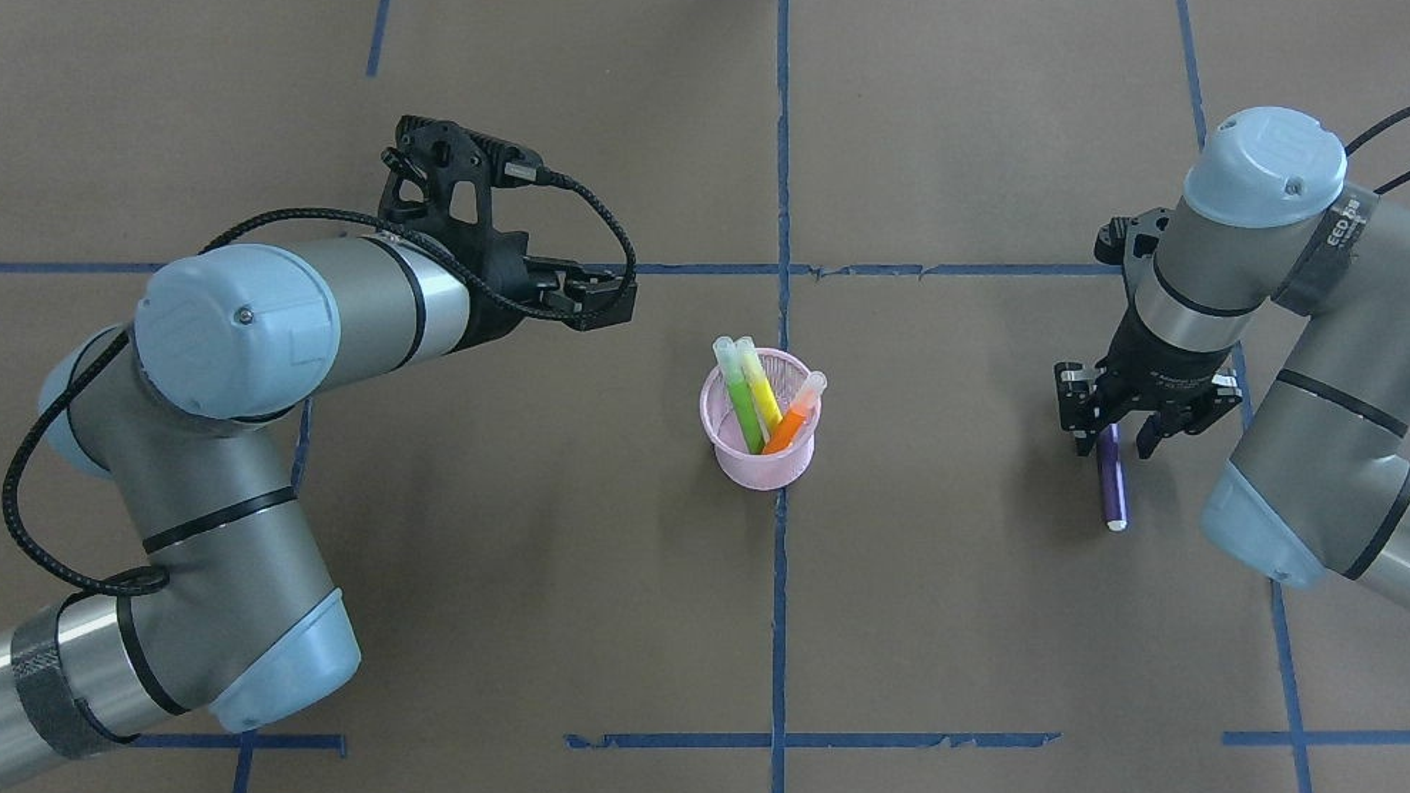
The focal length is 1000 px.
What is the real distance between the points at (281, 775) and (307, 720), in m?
0.040
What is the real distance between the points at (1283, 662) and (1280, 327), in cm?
29.3
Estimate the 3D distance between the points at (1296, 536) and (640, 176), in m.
0.635
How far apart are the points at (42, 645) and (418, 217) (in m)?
0.279
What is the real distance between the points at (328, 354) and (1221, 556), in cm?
67.6
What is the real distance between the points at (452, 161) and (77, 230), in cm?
57.5
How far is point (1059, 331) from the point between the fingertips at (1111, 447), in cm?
11.5
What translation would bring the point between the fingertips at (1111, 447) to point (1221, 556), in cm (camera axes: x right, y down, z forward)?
8.3, 8.8, -2.1
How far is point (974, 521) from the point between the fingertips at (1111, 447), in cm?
13.2
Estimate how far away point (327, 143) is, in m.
0.938
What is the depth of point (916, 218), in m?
0.923
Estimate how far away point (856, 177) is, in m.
0.934
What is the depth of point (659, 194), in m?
0.928
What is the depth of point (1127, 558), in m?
0.811
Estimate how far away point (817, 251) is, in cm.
90.4
